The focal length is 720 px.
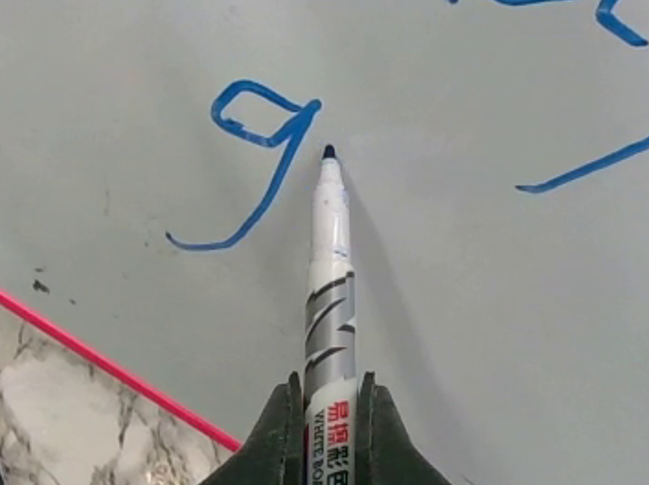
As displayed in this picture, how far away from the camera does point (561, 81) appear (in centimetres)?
14.0

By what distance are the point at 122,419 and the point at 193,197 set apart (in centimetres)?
13.1

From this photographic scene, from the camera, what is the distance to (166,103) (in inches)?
7.06

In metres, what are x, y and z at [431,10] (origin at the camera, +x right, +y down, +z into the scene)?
(0.021, -0.045, 0.143)

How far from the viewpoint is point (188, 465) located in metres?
0.283

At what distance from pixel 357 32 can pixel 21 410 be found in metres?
0.213

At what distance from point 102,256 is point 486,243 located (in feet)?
0.382

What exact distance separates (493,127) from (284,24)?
0.049 m

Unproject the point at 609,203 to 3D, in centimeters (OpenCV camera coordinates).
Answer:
(6.0, -0.8, 14.9)

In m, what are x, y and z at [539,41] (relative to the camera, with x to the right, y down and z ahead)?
(0.041, -0.038, 0.138)

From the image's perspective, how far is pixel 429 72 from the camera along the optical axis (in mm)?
150

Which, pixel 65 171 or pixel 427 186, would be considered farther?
pixel 65 171

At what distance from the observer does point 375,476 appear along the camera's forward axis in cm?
9.2

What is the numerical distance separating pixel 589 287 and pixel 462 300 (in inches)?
1.21

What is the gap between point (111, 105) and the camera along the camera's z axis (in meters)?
0.186

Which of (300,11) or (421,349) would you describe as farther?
(421,349)

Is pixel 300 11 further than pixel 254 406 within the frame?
No

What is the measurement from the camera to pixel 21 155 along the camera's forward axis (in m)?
0.207

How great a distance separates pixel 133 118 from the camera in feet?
0.610

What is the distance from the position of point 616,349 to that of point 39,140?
0.159 m

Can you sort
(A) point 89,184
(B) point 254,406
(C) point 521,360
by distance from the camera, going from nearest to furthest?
(C) point 521,360 < (A) point 89,184 < (B) point 254,406

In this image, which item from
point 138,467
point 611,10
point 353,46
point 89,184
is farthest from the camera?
point 138,467

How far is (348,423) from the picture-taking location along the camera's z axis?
0.394ft
